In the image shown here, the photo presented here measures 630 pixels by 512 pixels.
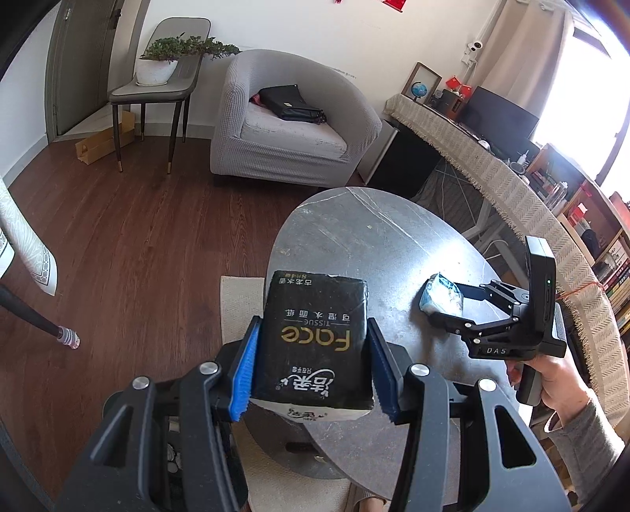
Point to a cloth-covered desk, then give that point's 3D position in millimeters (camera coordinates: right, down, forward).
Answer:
(492, 173), at (784, -379, 788)

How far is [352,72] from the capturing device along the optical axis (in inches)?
46.46

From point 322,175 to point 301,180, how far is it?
10.0 centimetres

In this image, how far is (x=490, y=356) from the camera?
0.558ft

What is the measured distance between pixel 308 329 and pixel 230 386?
0.157 ft

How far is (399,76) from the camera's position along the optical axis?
1.217 metres

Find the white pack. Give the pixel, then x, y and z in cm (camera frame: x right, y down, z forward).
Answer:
(443, 295), at (15.6, 4.2, 25.7)

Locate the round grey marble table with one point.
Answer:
(374,244)

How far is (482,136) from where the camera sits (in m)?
1.118

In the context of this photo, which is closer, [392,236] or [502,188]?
[392,236]

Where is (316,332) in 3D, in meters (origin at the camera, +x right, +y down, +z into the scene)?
(0.002, 0.033, 0.108)

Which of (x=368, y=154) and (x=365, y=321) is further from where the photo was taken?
(x=368, y=154)

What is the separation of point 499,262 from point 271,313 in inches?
52.29

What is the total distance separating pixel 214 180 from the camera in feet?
3.584

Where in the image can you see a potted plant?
[158,67]

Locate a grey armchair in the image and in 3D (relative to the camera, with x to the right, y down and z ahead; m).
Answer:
[291,130], at (-0.086, -0.542, 0.903)

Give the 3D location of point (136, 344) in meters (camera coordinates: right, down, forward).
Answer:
(-0.503, 0.236, 0.524)

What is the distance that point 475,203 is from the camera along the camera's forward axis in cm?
126.9

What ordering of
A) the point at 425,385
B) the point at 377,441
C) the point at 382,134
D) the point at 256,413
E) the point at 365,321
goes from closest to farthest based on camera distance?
1. the point at 425,385
2. the point at 365,321
3. the point at 377,441
4. the point at 256,413
5. the point at 382,134

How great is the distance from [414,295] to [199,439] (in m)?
0.266

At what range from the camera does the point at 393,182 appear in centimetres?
161.2

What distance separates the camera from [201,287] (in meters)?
0.727
